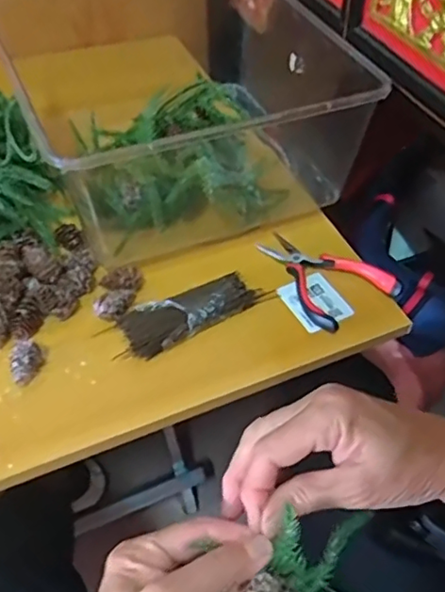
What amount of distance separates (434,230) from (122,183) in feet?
1.656

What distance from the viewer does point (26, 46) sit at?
2.676 feet

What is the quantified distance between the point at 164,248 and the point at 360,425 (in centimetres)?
34.9

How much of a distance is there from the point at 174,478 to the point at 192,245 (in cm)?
42.3

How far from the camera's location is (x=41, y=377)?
486 millimetres

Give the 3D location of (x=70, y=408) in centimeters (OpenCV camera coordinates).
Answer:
(-11.5, 8.8, 46.6)

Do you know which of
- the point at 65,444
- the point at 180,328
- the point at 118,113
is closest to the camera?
the point at 65,444

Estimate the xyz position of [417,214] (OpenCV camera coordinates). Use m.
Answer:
(0.294, -0.123, 0.878)

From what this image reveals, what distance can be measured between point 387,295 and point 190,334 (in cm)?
18.3

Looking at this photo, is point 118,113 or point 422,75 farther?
point 118,113

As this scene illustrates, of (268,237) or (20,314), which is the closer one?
(20,314)

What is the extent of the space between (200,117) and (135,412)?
1.047 feet

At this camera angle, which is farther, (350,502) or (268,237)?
(268,237)

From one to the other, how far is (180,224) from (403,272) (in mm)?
298

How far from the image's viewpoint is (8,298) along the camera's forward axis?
50.4 centimetres

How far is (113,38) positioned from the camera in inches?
33.97

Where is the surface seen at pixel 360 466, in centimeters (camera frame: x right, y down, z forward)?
(7.2, 8.9, 30.1)

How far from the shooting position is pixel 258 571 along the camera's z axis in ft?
0.963

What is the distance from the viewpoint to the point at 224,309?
0.516 meters

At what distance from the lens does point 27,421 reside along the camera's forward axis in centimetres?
45.9

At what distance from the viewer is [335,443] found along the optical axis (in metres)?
0.303

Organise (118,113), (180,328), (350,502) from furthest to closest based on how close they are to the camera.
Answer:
(118,113)
(180,328)
(350,502)

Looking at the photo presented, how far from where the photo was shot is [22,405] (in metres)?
0.467
